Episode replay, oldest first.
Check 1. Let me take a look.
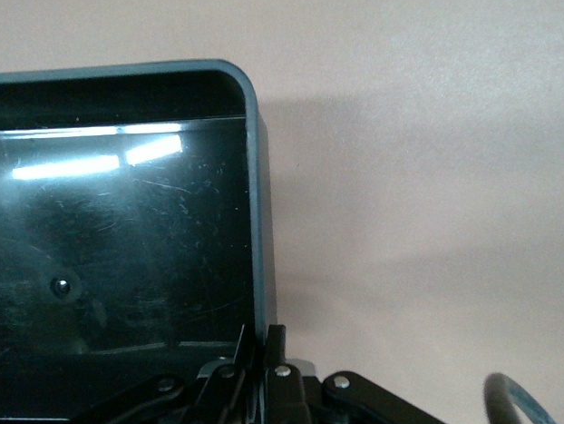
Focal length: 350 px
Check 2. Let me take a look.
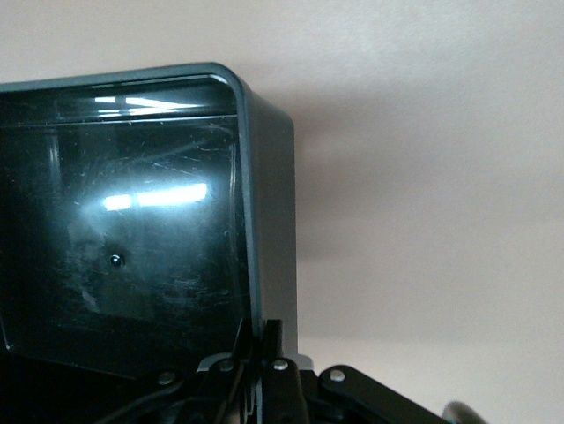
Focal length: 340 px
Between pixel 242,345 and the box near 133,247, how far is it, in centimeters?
Around 20.2cm
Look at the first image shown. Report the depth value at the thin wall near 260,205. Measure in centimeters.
Around 13.3cm
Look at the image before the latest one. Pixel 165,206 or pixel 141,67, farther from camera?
Pixel 165,206
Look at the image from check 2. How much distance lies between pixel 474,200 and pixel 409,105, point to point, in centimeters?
Around 9.3cm
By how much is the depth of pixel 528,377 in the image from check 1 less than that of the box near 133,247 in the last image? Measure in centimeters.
6.1cm
